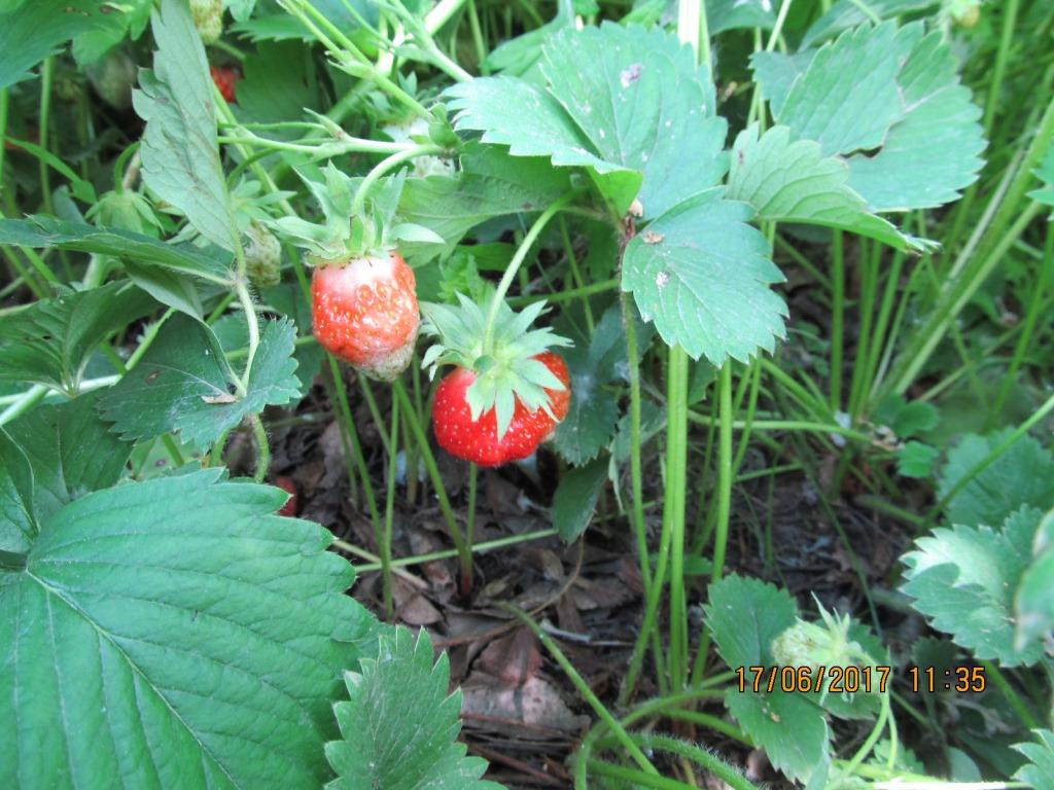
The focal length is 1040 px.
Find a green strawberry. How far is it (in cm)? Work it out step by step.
Pixel: (262, 256)
Endpoints: (254, 221), (268, 287)
Apparent size = √((268 - 254)² + (287 - 221)²) = 67 px
True size ≈ 1.6 cm
Distance = focal length · true size / apparent size = 1040 · 1.6 / 67 = 24.8 cm
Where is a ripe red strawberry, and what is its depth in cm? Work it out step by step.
Pixel: (486, 427)
Endpoints: (434, 431), (569, 403)
Apparent size = √((569 - 434)² + (431 - 403)²) = 138 px
True size ≈ 3.3 cm
Distance = focal length · true size / apparent size = 1040 · 3.3 / 138 = 24.9 cm
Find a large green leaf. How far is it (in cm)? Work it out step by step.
Pixel: (610, 115)
Endpoints: (448, 90), (725, 136)
Apparent size = √((725 - 448)² + (136 - 90)²) = 281 px
True size ≈ 6.6 cm
Distance = focal length · true size / apparent size = 1040 · 6.6 / 281 = 24.4 cm
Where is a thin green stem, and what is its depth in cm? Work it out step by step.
Pixel: (675, 510)
Endpoints: (675, 346), (675, 687)
Apparent size = 687 - 346 = 341 px
True size ≈ 8.5 cm
Distance = focal length · true size / apparent size = 1040 · 8.5 / 341 = 25.9 cm
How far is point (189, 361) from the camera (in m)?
0.24
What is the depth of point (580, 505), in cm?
28.9
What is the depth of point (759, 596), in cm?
27.2
